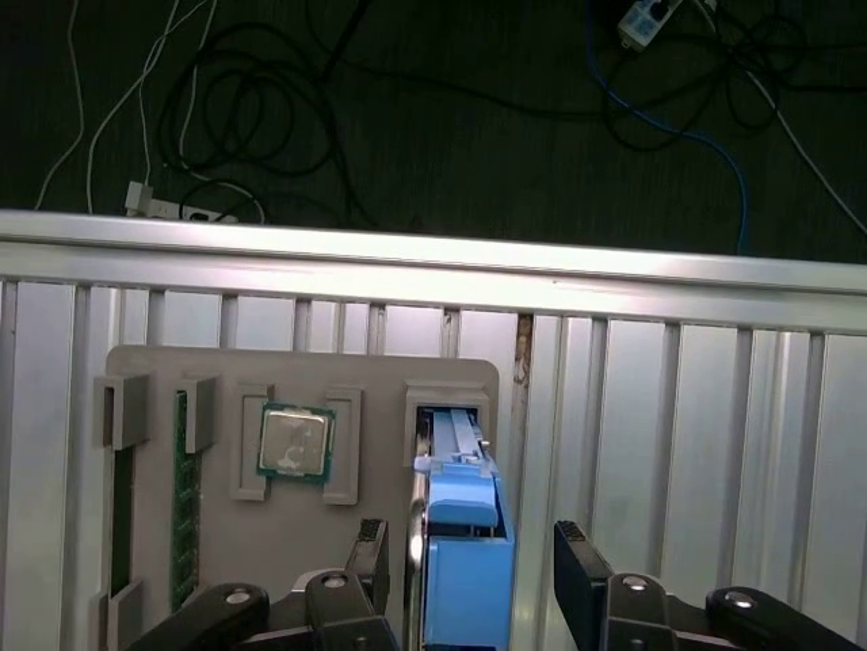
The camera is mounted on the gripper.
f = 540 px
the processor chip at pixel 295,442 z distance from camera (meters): 0.27
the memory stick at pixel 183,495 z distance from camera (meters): 0.26
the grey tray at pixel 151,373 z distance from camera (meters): 0.28
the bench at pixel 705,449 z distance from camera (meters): 0.29
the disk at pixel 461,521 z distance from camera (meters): 0.13
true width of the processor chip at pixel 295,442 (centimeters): 4
